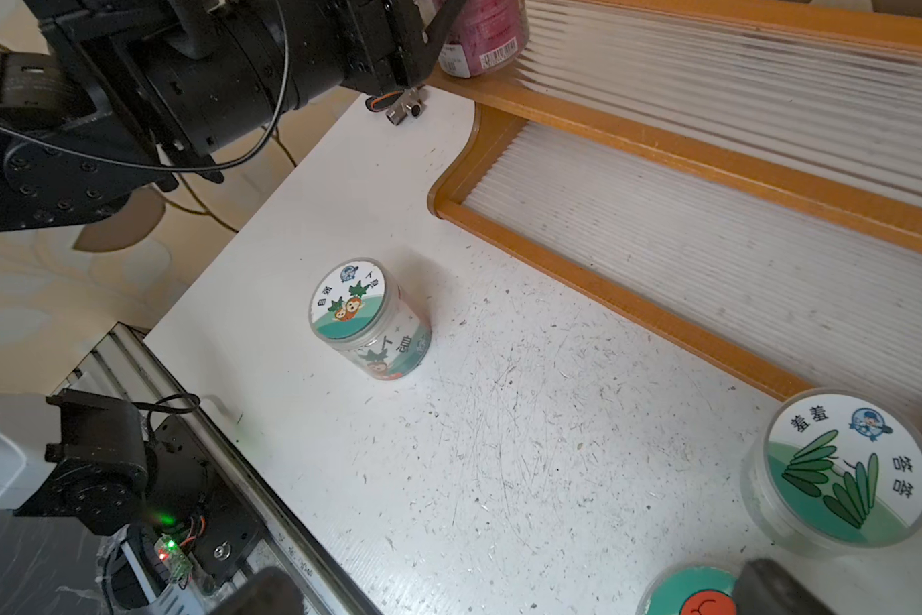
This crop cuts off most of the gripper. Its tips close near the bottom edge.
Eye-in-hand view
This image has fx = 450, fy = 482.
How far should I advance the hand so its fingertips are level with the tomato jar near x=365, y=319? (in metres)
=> 0.291
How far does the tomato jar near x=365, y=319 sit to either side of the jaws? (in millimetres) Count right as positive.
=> -125
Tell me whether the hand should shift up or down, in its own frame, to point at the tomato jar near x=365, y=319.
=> down
